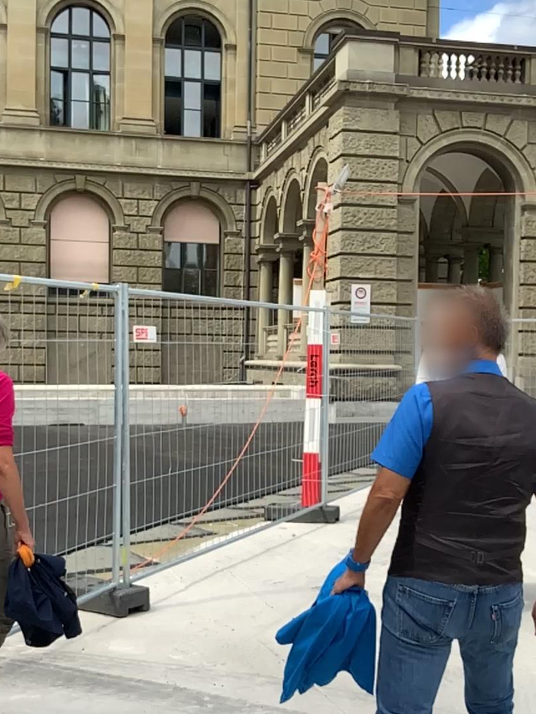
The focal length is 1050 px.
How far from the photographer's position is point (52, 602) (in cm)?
404

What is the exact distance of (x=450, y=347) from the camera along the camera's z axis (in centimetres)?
291

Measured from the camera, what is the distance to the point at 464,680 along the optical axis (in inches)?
116

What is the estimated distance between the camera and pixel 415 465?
2.81 meters

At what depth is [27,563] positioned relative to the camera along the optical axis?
407 cm

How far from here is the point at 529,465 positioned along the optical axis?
9.19 feet

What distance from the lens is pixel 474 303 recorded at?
2940mm

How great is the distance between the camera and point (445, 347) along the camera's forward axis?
2914 millimetres

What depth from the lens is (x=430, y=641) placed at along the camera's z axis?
2.77m
